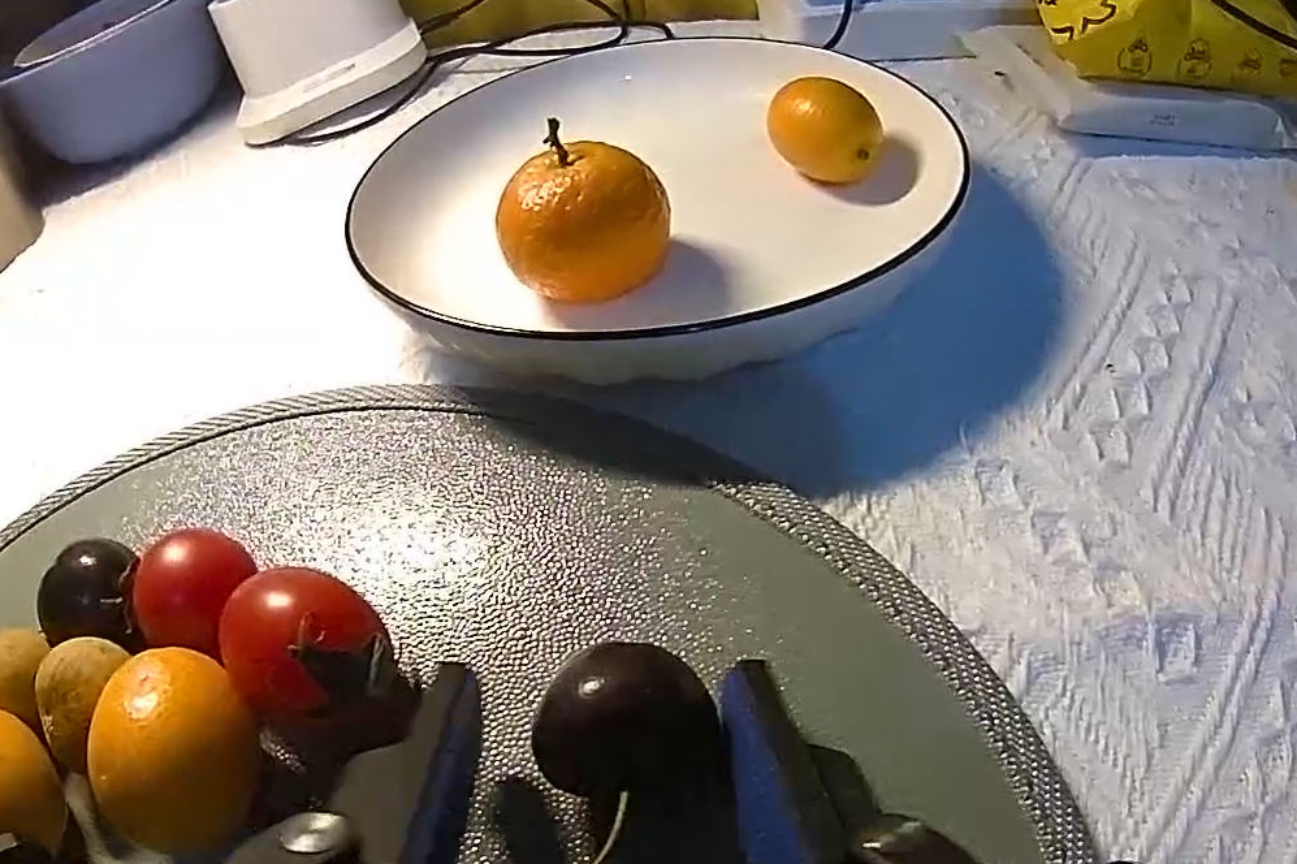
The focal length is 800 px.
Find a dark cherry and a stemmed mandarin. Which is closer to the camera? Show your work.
Dark cherry: at (627, 716), depth ≈ 11.0 cm
Stemmed mandarin: at (582, 221), depth ≈ 18.2 cm
Depths: 11.0 < 18.2
Closer: dark cherry
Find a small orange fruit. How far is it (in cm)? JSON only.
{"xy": [822, 130], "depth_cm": 20.9}
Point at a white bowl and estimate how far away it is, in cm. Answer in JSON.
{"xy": [924, 221], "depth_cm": 17.9}
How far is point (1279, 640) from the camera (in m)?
0.114
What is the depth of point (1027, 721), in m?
0.118
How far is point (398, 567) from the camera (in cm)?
16.3
